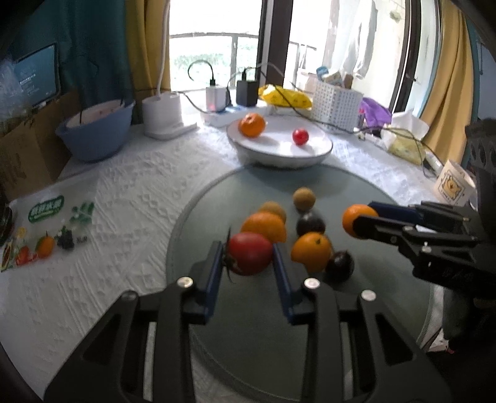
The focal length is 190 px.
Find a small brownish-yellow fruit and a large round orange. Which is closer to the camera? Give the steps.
Small brownish-yellow fruit: at (272, 207), depth ≈ 17.8 cm
Large round orange: at (267, 224), depth ≈ 14.7 cm
Comparison: 14.7 < 17.8
Closer to the camera: large round orange
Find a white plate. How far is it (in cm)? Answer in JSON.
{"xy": [274, 148], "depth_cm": 30.3}
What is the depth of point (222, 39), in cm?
134.1
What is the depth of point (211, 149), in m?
0.30
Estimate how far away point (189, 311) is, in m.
0.07
